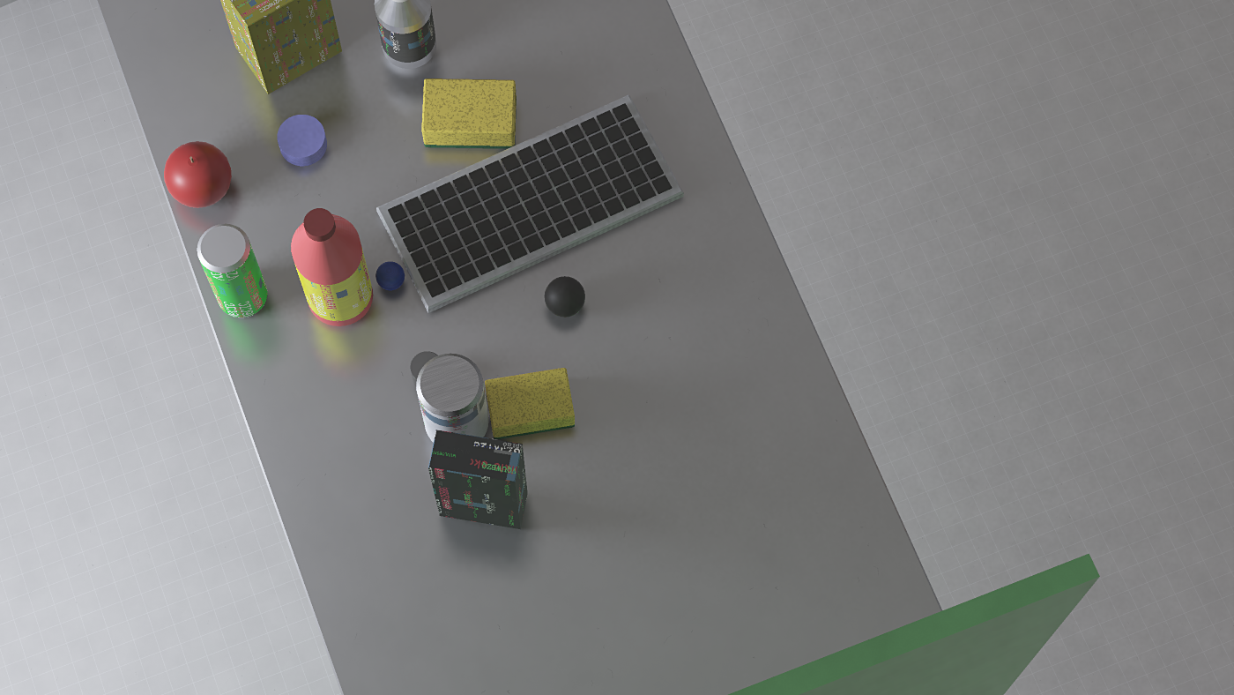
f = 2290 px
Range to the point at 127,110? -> 3.4 m.
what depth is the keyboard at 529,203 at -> 2.4 m.
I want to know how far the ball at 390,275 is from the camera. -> 2.4 m.
